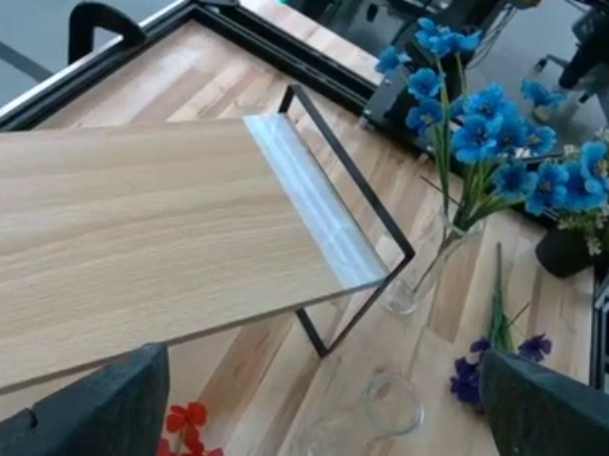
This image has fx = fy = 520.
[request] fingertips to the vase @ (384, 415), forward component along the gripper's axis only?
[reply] 22.6 cm
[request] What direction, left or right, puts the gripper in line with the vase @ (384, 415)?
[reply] Right
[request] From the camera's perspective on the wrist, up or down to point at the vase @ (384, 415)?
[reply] Down
